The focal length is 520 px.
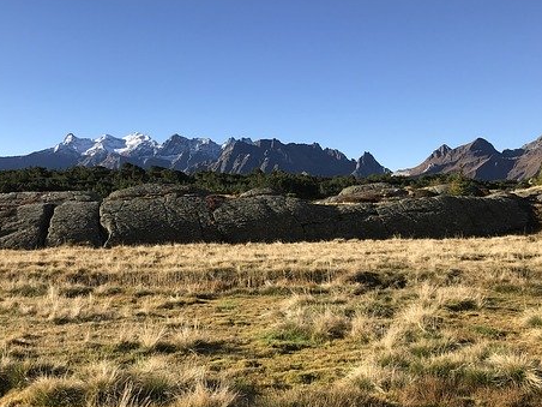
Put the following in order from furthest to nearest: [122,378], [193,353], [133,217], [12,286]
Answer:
[133,217]
[12,286]
[193,353]
[122,378]

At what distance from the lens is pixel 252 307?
52.8 ft

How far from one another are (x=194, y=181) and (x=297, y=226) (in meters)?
30.5

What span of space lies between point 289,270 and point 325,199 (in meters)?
34.2

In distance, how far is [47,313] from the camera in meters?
14.2

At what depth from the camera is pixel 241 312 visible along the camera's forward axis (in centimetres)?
1534

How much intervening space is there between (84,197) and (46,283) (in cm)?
2578

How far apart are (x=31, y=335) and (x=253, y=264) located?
1185cm

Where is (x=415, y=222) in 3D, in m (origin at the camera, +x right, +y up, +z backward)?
(11.55, -1.57, -42.40)

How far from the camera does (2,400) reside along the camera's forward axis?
7494mm

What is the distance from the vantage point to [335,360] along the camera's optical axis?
1028 centimetres

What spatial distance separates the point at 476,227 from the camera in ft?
143

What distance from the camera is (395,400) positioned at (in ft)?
25.2

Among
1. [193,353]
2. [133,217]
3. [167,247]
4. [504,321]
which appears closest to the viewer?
[193,353]

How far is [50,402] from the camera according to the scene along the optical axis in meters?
7.38

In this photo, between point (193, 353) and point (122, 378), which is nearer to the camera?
point (122, 378)

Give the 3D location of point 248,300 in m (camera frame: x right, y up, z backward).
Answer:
(-0.74, -3.24, -17.34)

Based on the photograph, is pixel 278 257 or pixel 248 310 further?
pixel 278 257

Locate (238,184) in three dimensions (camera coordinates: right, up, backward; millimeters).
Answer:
(-3918, 2228, -61886)

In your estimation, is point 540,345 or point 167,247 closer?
point 540,345

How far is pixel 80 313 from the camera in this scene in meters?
14.0

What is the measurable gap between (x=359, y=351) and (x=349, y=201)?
41026mm

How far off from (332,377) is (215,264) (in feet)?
45.5
